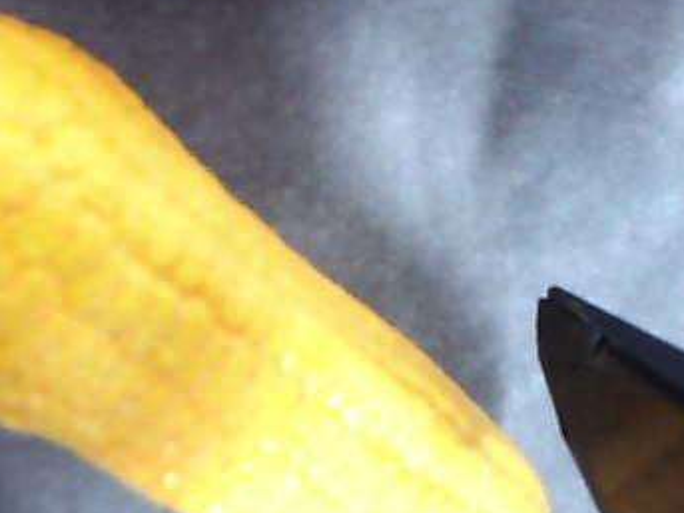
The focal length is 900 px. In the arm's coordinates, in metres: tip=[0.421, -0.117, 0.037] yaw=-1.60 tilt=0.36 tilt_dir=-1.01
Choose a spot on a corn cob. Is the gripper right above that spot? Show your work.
Corn cob: at (144, 320)
Spot straight below the gripper: (236, 322)
Gap right in the picture ≈ -0.017 m
Gap up in the picture ≈ 0.008 m
Picture right, in the arm's axes = (cos(yaw), sin(yaw)) = (cos(-1.60), sin(-1.60)) = (-0.029, -1.000)
Picture up, in the arm's axes = (-sin(yaw), cos(yaw)) = (1.000, -0.029)
Move = gap right · picture right + gap up · picture up = -0.017 · (-0.029, -1.000) + 0.008 · (1.000, -0.029) = (0.008, 0.017) m
Target = tip + move = (0.421, -0.117) + (0.008, 0.017) = (0.429, -0.100) m
Distance to move = √(0.008² + 0.017²) = 0.019 m
Lined up (within 0.02 m)? 0.019 < 0.02, so yes
